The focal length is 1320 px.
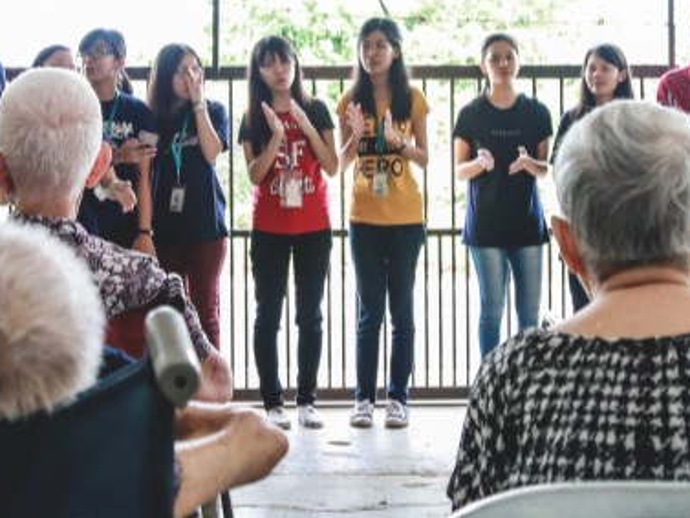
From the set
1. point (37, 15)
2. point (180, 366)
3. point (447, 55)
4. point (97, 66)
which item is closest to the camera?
point (180, 366)

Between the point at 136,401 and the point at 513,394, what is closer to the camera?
the point at 136,401

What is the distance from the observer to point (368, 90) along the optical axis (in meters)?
5.85

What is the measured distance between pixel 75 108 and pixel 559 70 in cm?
446

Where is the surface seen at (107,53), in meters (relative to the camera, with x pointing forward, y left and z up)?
(5.50, 0.99, 0.86)

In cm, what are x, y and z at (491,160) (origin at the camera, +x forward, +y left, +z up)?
(581, -64, 43)

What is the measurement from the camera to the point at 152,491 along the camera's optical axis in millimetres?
1253

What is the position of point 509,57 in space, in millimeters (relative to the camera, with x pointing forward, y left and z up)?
(5886, -729, 892)

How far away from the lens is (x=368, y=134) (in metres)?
5.80

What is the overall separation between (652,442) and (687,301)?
0.68 ft

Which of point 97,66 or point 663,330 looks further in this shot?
point 97,66

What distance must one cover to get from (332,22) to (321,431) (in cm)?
1586

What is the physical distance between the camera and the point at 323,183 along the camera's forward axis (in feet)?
19.2

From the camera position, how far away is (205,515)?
2384 mm

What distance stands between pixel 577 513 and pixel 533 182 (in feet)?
15.7

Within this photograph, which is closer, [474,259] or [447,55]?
[474,259]

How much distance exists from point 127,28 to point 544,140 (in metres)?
13.3

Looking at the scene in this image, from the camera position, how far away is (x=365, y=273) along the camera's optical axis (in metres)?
5.82

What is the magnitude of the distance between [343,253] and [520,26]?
15122mm

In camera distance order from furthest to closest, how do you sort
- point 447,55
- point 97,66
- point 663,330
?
point 447,55
point 97,66
point 663,330

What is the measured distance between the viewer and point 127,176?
18.4 ft

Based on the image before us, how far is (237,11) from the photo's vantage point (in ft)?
69.3

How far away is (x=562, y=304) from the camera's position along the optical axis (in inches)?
300
